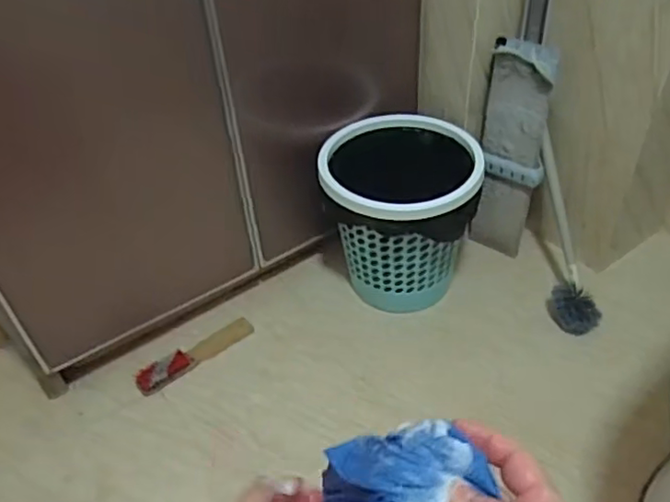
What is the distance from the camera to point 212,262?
1138mm

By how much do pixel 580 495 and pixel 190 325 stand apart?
0.70m

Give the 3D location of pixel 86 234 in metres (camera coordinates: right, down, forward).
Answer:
(-0.369, -0.021, 0.986)

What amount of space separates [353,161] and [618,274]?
0.56 metres

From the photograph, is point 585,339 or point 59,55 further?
point 585,339

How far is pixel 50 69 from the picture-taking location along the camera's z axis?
0.90 m

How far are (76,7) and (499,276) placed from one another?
0.79 m

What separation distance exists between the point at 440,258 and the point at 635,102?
15.43 inches

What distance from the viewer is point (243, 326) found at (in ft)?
3.61

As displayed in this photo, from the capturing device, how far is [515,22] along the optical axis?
103.7 cm

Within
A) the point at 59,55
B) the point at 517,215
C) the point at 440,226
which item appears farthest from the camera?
the point at 517,215

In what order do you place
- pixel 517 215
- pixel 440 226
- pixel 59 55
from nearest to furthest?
pixel 59 55 → pixel 440 226 → pixel 517 215

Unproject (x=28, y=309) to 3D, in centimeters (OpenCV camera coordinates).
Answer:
(-43.4, 8.7, 93.9)

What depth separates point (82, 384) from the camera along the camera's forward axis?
104.2 cm

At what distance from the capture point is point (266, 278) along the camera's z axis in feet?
3.98

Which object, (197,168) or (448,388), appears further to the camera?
(197,168)

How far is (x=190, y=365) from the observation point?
3.484ft

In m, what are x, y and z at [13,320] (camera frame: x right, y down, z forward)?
(-0.443, 0.100, 0.916)

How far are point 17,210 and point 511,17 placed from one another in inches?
31.30

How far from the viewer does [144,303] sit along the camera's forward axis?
1084 millimetres

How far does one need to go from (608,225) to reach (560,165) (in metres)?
0.14

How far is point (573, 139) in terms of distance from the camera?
3.555ft

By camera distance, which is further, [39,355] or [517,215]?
[517,215]
